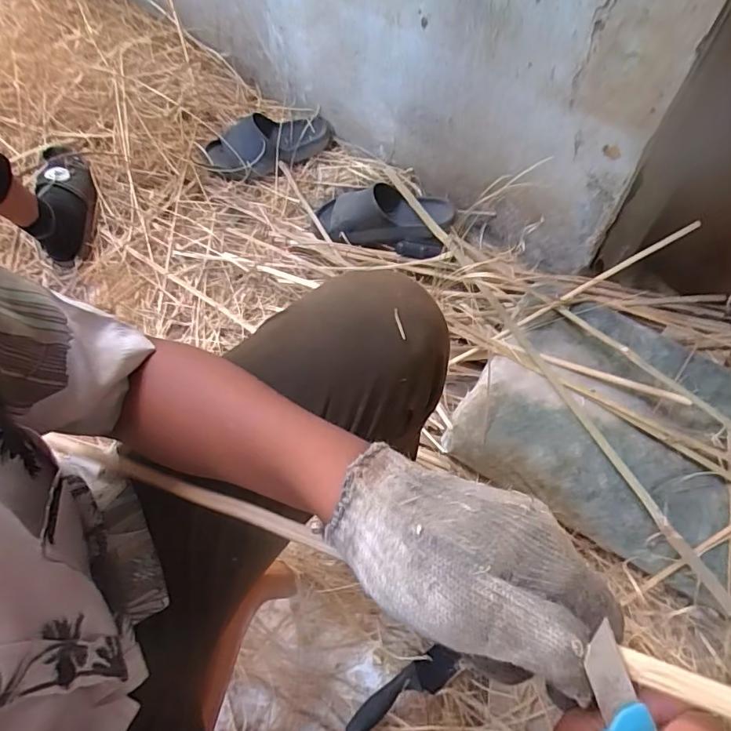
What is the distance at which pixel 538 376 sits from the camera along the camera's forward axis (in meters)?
0.712

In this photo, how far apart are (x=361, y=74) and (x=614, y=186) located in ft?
1.667

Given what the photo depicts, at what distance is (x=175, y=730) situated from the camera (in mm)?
358

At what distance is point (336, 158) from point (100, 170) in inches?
18.95

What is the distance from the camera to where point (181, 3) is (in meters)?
1.092

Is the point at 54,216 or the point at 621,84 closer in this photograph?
the point at 621,84

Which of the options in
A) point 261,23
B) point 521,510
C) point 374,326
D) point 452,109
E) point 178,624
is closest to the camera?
point 521,510

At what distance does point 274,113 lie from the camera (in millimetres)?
1101

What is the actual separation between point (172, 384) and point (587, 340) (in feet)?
2.011

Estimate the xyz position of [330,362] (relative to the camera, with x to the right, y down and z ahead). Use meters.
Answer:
(-0.026, -0.002, 0.364)

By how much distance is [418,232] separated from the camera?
91.6cm

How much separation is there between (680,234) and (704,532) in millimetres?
420

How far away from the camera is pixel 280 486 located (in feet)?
0.902

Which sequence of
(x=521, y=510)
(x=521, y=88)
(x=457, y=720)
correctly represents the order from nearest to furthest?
(x=521, y=510) → (x=457, y=720) → (x=521, y=88)

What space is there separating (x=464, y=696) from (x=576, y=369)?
1.501 ft

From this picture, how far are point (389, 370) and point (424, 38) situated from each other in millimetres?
662

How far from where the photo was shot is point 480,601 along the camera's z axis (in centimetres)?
19.4

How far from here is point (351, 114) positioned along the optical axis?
1001 mm

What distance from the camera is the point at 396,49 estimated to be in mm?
811

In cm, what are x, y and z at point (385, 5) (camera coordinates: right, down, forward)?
(3.2, -57.3, 77.4)

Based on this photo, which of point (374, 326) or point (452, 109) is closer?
point (374, 326)

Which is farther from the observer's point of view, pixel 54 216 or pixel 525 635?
pixel 54 216

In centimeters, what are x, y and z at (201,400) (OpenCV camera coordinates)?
(-10.2, 2.2, 30.1)
